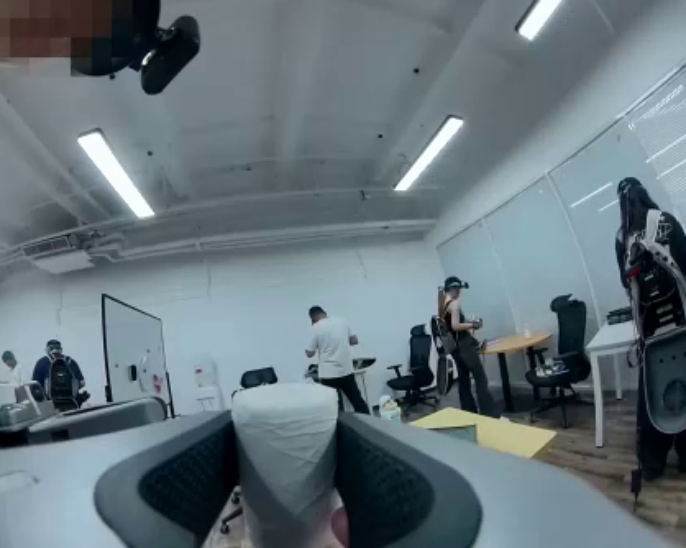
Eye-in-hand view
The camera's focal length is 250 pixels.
Query: What distance is the point at x=420, y=191 from the camera at? (in metres) Number only.
Result: 4.0
Query: Compare the depth of the point at x=411, y=238 and the point at x=360, y=132; which is closer to the camera?
Result: point at x=360, y=132
Query: Does the point at x=166, y=100 appear closer to the camera than the point at x=173, y=279 in this picture?
Result: yes
Query: Less than 1 metre from the camera: is that where the point at x=212, y=353 is?
Result: no
Query: Depth of the point at x=399, y=301 from the viewer? (in metres) Number only.
Result: 3.8
Query: Tell me how far it is between the point at x=212, y=353 and the point at x=360, y=132. (in metres) Number only.
Result: 3.4
Query: Measure how far the point at x=173, y=279 and the point at x=399, y=301 are from each other. (in metres) Number only.
Result: 3.3
